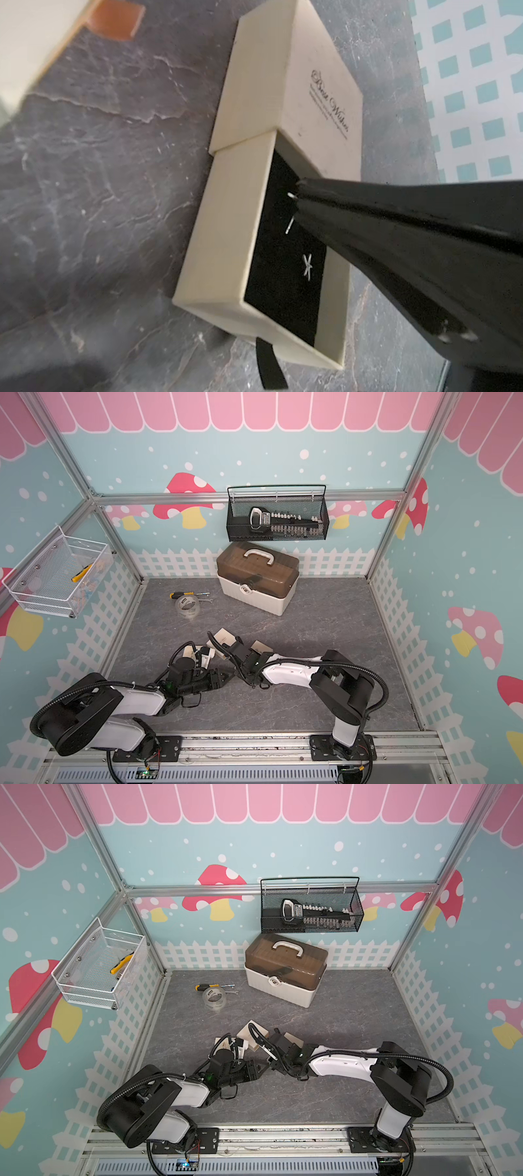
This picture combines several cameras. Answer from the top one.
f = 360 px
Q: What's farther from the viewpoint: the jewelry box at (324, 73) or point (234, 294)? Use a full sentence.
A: When the jewelry box at (324, 73) and point (234, 294) are compared by camera distance, the farther is the jewelry box at (324, 73).
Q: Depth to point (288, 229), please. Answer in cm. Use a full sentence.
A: The distance from the camera to point (288, 229) is 15 cm.
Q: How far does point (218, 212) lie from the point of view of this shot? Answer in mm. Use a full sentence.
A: Relative to the camera, point (218, 212) sits at a depth of 131 mm.
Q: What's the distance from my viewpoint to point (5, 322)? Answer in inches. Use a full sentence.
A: The range from the camera to point (5, 322) is 3 in.
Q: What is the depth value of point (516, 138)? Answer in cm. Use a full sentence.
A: Seen from the camera, point (516, 138) lies at a depth of 61 cm.
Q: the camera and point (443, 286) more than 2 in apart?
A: yes
